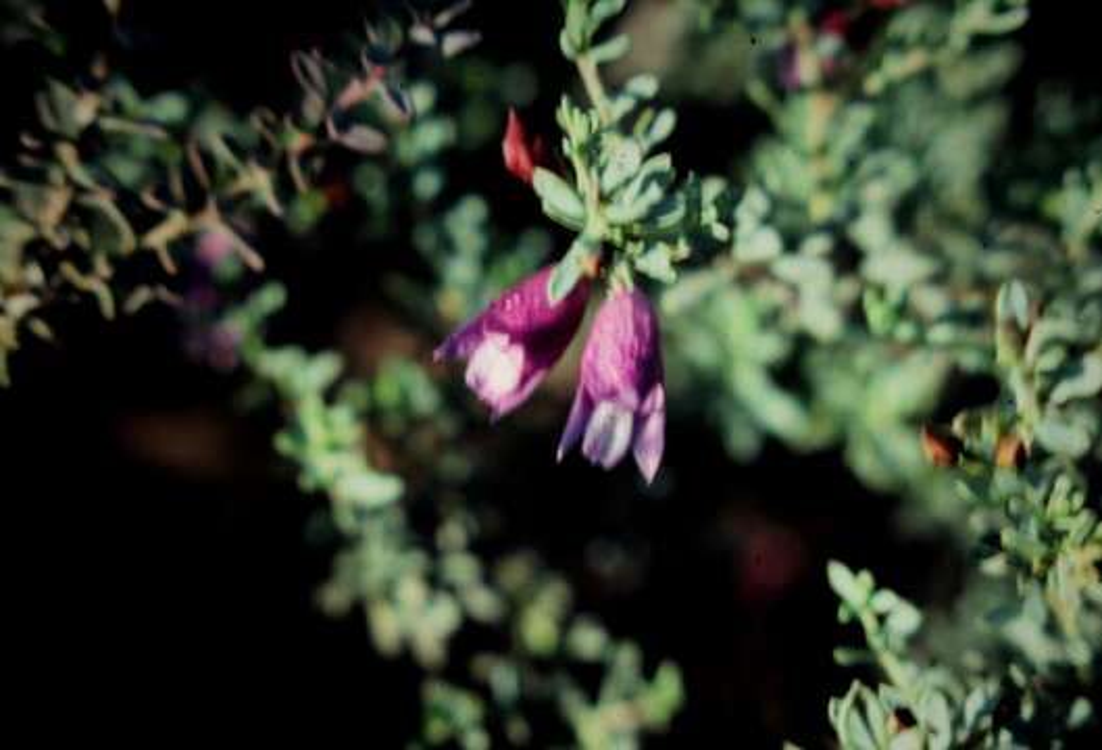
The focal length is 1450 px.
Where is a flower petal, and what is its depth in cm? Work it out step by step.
Pixel: (650, 434)
Edge pixels: (646, 482), (657, 386)
Span in the image = √((657 − 646)² + (482 − 386)²) = 97 px
Actual span ≈ 1.3 cm
Depth = focal length × actual span / span in the image = 1450 × 1.3 / 97 = 19.4 cm
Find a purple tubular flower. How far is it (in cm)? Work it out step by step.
Pixel: (621, 388)
Edge pixels: (613, 465), (628, 292)
Span in the image = √((628 − 613)² + (465 − 292)²) = 174 px
Actual span ≈ 2.3 cm
Depth = focal length × actual span / span in the image = 1450 × 2.3 / 174 = 19.2 cm
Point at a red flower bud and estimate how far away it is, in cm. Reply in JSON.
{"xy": [521, 148], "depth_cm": 18.4}
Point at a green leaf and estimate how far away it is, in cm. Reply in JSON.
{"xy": [571, 267], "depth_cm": 17.3}
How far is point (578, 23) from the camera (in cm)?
18.7
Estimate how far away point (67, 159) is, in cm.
20.9
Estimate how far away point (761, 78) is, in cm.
25.0
